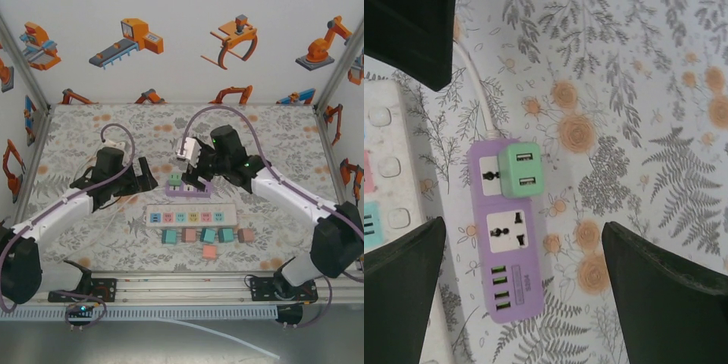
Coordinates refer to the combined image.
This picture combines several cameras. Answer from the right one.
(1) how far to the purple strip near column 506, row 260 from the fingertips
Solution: approx. 12.7 cm
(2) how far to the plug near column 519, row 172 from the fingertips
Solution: approx. 8.4 cm
